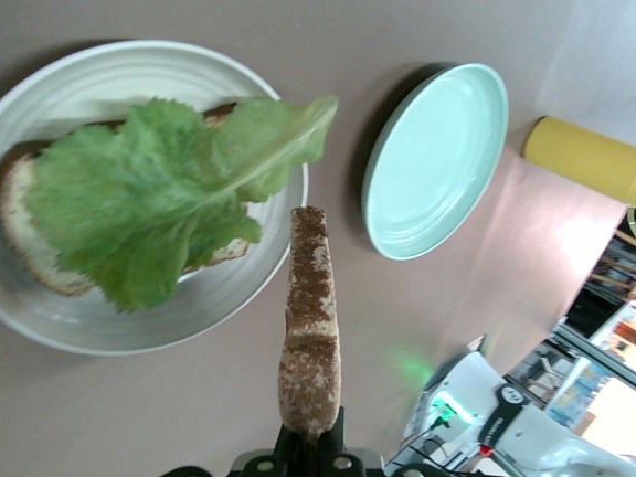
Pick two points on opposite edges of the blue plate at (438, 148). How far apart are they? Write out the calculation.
Real span ≈ 19.1 cm
Edges: (385, 255), (481, 64)
Span in the image = √((481 − 385)² + (255 − 64)²) = 214 px
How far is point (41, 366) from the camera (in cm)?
28.0
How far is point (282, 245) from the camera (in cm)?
33.2
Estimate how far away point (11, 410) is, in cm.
28.2
